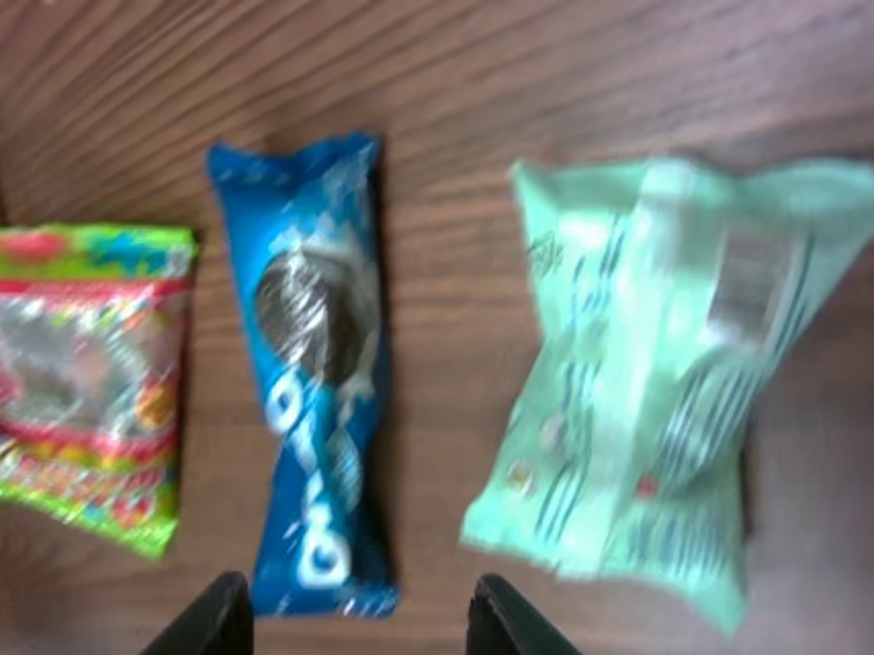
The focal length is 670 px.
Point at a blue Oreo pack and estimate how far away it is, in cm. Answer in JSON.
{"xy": [295, 197], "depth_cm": 21.2}
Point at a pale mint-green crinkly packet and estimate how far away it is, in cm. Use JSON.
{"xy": [692, 258], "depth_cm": 15.3}
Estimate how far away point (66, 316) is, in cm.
27.9
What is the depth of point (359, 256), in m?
0.22
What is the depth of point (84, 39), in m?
0.28
